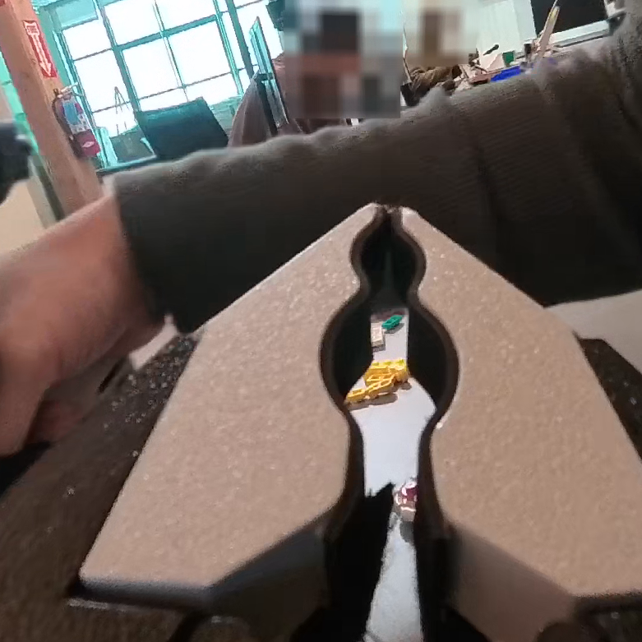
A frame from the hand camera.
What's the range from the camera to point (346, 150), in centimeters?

roughly 24.2 cm

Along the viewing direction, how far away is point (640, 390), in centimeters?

roughly 8.4 cm

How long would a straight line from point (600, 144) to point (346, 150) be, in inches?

roughly 3.7 in

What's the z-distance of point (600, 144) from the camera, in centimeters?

roughly 23.4 cm

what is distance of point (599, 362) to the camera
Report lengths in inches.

roughly 3.5 in

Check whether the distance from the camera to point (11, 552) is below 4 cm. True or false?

false

